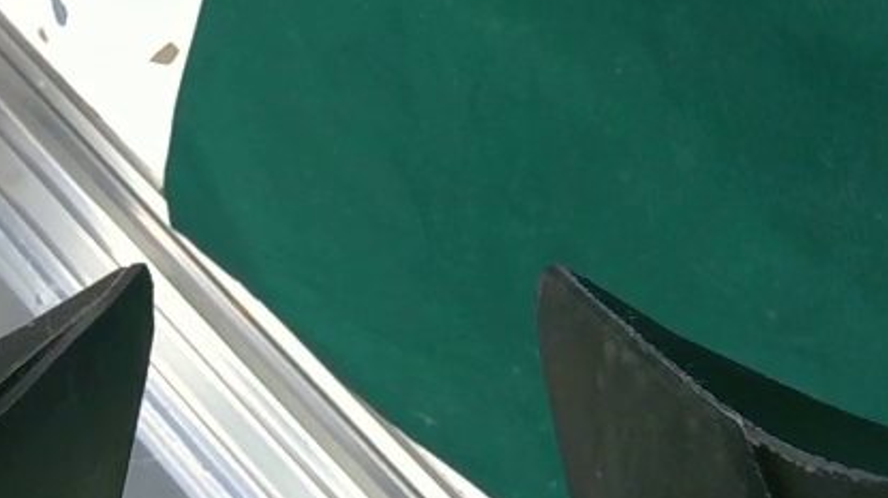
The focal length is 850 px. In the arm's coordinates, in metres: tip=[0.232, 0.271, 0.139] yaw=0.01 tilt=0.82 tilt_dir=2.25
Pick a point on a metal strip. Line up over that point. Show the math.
Metal strip: pixel (322, 471)
Going straight down, the gripper lands at: (581, 151)
Gap right in the picture ≈ -0.104 m
Gap up in the picture ≈ -0.153 m
Picture right, in the arm's axes = (cos(yaw), sin(yaw)) = (cos(0.01), sin(0.01)) = (1.000, 0.010)
Picture up, in the arm's axes = (-sin(yaw), cos(yaw)) = (-0.010, 1.000)
Move = gap right * picture right + gap up * picture up = -0.104 * (1.000, 0.010) + (-0.153) * (-0.010, 1.000) = (-0.102, -0.154) m
Target = tip + move = (0.232, 0.271) + (-0.102, -0.154) = (0.130, 0.117) m
Length of the move = sqrt((-0.102)^2 + (-0.154)^2) = 0.185 m
Lined up to begin with (within 0.02 m)? 0.185 >= 0.02, so no
